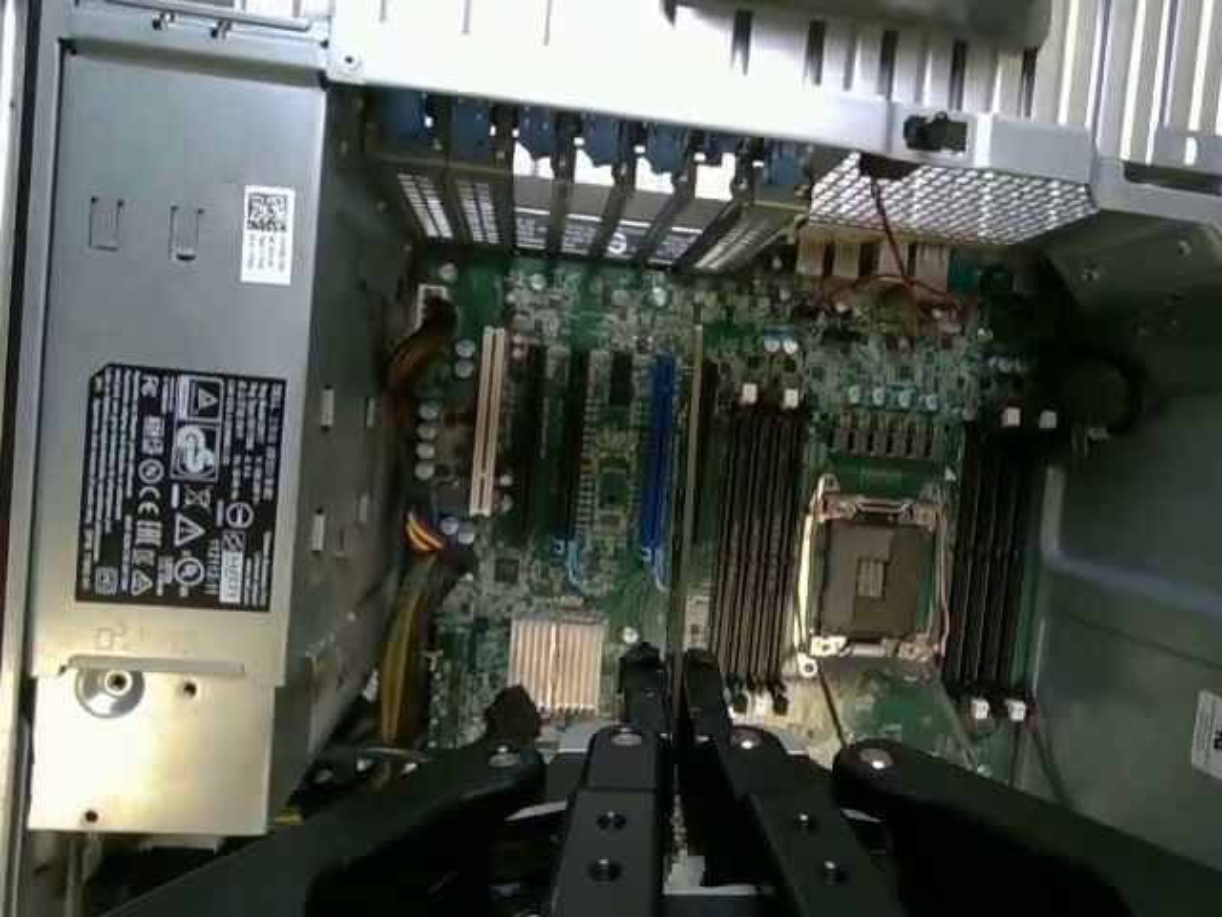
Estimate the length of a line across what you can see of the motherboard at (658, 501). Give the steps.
True span ≈ 27.4 cm
Edge pixels: (412, 495), (957, 509)
Span in the image = √((957 − 412)² + (509 − 495)²) = 545 px
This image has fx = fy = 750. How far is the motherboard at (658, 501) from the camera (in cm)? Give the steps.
Depth = focal length × true span / span in the image = 750 × 27.4 / 545 = 37.7 cm
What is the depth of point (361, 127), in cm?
22.9
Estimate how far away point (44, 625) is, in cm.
19.7
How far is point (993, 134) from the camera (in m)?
0.221
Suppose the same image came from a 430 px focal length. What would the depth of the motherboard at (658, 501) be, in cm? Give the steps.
Depth = focal length × true span / span in the image = 430 × 27.4 / 545 = 21.6 cm
